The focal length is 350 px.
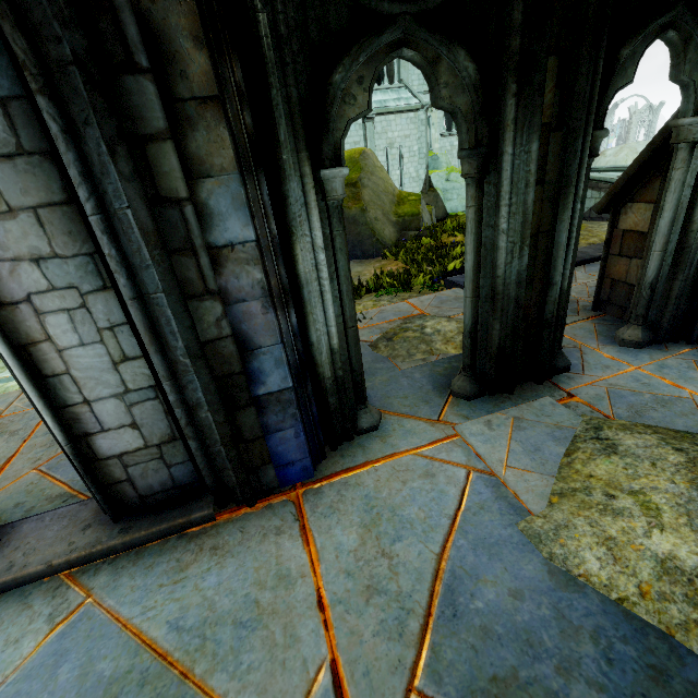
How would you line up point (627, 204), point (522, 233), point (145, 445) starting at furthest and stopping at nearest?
point (627, 204) > point (522, 233) > point (145, 445)

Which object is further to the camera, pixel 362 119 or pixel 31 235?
pixel 362 119

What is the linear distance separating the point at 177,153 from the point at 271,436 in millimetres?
1849

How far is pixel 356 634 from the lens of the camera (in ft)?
6.10

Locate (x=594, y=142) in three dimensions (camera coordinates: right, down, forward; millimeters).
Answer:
(1970, -1655, 2795)

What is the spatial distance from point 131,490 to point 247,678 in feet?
4.71

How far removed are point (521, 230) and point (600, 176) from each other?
1994 cm

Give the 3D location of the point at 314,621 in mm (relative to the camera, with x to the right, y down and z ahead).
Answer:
(-191, 1512, 1939)

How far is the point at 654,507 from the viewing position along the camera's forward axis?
210cm

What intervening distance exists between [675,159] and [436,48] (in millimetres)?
2655

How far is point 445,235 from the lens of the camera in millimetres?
10891

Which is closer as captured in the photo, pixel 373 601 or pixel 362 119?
pixel 373 601

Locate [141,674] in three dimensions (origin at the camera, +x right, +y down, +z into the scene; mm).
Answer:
(-1085, 1701, 1823)

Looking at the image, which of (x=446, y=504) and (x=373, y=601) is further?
(x=446, y=504)

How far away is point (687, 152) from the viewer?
3160mm

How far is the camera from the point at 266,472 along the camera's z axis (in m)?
2.65

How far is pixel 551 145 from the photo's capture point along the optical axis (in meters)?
2.65

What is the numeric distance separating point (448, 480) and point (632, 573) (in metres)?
1.11

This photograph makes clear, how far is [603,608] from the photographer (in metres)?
1.82

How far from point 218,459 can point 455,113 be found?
2962 millimetres

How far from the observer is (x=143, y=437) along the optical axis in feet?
7.76

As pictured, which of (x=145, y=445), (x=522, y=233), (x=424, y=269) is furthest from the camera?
(x=424, y=269)

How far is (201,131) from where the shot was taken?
5.67 feet
